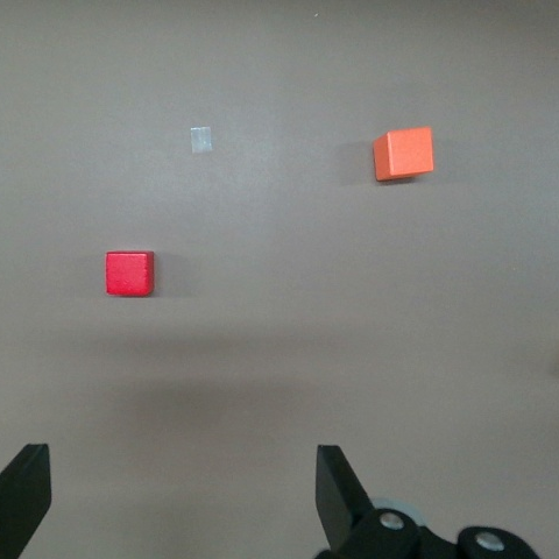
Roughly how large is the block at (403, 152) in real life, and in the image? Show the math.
Actual size ≈ 6.4 cm
Edges: (374, 156), (433, 150)
Size in pixels = √((433 − 374)² + (156 − 150)²) = 59 px
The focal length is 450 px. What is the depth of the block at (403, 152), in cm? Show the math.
Depth = focal length × actual size ÷ size in pixels = 450 × 6.4 ÷ 59 = 48.8 cm
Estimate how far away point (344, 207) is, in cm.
55.4
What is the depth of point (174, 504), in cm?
60.1
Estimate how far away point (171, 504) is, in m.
0.601
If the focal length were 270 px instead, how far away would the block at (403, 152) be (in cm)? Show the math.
Depth = focal length × actual size ÷ size in pixels = 270 × 6.4 ÷ 59 = 29.3 cm
